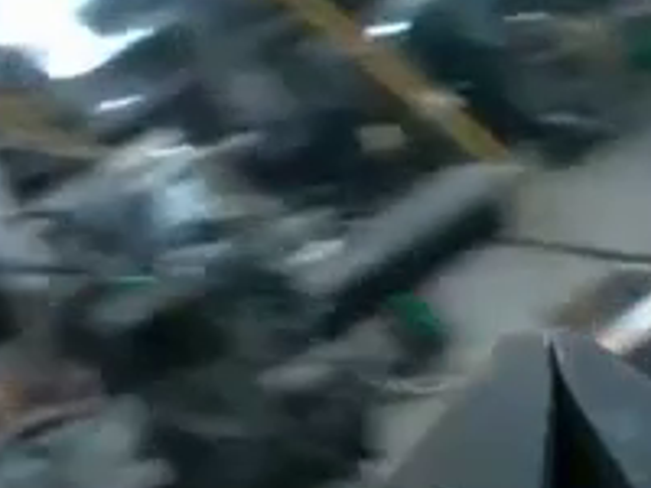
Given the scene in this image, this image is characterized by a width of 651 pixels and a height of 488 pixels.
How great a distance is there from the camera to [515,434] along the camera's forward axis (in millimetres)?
80

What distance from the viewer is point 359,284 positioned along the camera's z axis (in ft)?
4.001

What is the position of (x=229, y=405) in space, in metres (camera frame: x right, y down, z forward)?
(-0.055, 0.097, 0.657)

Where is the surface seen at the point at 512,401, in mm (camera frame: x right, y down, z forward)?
(16, 13, 87)

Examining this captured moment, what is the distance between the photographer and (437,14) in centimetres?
495.3

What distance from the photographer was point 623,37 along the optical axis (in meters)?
5.060

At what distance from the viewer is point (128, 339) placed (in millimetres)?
636

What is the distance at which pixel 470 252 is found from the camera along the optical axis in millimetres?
1229

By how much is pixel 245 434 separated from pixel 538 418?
0.598m

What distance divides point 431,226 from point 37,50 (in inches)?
138.58

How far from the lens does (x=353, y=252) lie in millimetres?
1338

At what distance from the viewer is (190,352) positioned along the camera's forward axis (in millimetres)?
639

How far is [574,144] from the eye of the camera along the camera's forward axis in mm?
5258

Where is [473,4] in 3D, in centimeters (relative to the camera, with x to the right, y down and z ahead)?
(71.9, -114.7, 495.8)
